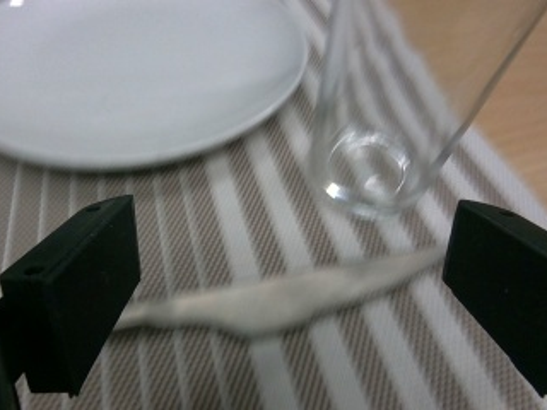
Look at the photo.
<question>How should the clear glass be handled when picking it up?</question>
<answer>Gently, without squeezing too hard</answer>
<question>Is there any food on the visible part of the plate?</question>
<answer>No, none is visible</answer>
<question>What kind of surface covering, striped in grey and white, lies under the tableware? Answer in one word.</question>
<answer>Placemat</answer>
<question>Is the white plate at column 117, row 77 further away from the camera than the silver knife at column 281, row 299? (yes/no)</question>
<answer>Yes</answer>
